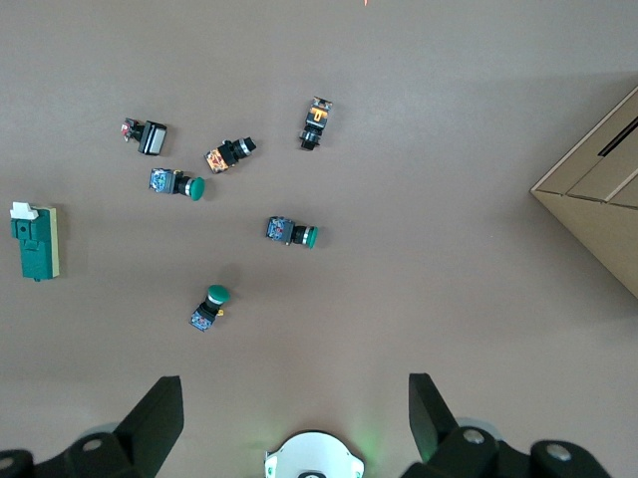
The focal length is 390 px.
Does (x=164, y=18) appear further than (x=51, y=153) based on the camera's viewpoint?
No

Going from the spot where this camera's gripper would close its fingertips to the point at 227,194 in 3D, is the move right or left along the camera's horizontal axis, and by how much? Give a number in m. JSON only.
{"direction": "left", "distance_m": 0.142}

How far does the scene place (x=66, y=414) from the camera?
73.7 centimetres

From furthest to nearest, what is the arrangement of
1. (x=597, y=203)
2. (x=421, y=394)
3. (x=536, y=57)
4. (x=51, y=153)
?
(x=51, y=153), (x=536, y=57), (x=597, y=203), (x=421, y=394)

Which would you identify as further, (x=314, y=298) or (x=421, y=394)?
(x=314, y=298)

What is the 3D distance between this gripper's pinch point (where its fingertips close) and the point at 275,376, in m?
0.577

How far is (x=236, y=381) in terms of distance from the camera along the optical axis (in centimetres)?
70.8

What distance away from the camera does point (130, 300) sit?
679 mm

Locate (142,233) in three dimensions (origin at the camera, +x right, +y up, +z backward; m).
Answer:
(-0.304, 0.012, -0.650)

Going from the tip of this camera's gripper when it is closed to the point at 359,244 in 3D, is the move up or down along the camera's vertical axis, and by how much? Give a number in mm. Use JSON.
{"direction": "up", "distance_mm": 53}

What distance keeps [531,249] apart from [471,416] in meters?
0.328

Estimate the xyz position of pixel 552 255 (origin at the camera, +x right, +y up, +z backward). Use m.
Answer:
(0.384, -0.025, -0.635)

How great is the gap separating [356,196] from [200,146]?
0.261 m

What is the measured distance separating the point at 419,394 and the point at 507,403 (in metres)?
0.690

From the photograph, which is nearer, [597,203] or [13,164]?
[597,203]

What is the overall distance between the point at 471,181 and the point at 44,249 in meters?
0.699

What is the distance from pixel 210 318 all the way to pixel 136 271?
0.156 metres

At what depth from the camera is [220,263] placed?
658 millimetres

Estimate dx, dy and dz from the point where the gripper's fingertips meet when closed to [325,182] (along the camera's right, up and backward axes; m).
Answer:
(0.017, 0.153, -0.458)

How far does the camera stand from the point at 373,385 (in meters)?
0.701

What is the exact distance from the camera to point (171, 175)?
60.1 cm

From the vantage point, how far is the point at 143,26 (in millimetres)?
578

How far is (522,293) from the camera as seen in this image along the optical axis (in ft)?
2.138

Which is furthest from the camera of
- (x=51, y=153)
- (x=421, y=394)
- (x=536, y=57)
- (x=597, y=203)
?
(x=51, y=153)

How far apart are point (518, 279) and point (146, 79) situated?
0.685 metres

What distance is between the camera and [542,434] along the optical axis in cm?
71.1

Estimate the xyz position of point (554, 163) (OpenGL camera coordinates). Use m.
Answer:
(0.367, 0.121, -0.602)
